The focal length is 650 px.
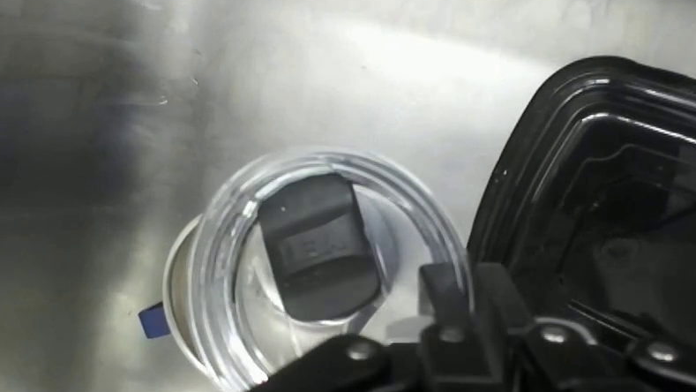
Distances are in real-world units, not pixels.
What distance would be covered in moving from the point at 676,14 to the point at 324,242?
0.22 meters

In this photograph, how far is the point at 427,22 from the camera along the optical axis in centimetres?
34.5

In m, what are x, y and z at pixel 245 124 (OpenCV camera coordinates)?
(-0.061, -0.042, 0.388)

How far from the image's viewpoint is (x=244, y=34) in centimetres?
37.8

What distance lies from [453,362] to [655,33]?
0.846 feet

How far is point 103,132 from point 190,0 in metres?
0.09

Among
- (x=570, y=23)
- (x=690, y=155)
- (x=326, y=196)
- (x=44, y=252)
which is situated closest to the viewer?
(x=326, y=196)

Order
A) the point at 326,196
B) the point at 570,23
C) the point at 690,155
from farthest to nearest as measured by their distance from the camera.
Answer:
the point at 570,23 → the point at 690,155 → the point at 326,196

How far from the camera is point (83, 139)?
38.0cm

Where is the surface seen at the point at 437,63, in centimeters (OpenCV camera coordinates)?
(4.7, -7.0, 34.7)

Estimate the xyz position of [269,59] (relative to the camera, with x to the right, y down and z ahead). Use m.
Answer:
(-0.045, -0.078, 0.376)

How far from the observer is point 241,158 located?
393 millimetres

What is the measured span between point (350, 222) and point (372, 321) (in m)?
0.03

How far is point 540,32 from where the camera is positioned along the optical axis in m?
0.33

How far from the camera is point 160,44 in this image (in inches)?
15.40

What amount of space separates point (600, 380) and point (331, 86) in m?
0.28

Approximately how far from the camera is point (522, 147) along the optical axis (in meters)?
0.33

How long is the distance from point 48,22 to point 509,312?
28.8cm

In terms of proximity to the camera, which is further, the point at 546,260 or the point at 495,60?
the point at 495,60

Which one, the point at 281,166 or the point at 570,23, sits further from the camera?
the point at 570,23

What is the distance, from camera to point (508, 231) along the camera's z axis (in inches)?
12.73

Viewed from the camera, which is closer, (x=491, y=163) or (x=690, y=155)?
(x=690, y=155)

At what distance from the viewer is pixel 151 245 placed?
0.42 m
